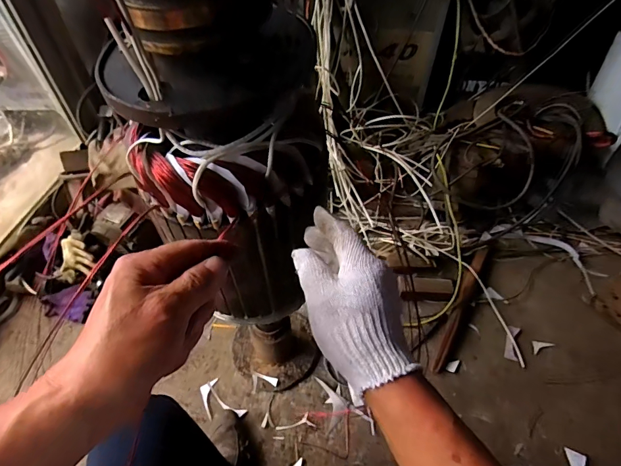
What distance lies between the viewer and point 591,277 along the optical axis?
1.17 metres

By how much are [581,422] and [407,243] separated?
0.52 metres

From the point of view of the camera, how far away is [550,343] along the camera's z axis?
979 mm

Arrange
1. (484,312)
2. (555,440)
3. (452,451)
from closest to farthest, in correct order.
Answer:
(452,451) → (555,440) → (484,312)

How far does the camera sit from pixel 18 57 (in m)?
1.16

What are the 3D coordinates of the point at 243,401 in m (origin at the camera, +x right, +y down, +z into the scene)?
(-0.155, 0.382, 0.895)

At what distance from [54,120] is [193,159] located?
1.33 metres

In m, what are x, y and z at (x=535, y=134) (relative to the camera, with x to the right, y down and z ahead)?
(0.587, -0.259, 1.108)

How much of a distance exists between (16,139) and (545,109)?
1.76m

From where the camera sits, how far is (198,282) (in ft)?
0.83

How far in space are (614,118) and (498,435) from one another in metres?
0.83

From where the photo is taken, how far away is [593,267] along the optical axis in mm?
1170

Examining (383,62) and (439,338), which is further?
(383,62)

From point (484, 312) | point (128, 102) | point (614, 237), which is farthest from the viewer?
point (614, 237)

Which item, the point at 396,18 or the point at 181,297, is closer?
the point at 181,297

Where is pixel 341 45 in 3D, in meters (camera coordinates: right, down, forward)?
(0.084, -0.526, 1.134)

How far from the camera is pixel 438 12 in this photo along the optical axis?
1.11m

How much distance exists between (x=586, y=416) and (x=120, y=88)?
1.03m

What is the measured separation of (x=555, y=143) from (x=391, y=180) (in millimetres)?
406

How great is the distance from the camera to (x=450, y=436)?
0.28 metres

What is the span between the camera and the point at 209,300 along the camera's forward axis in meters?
0.27

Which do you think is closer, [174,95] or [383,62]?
[174,95]

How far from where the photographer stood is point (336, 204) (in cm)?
122.1
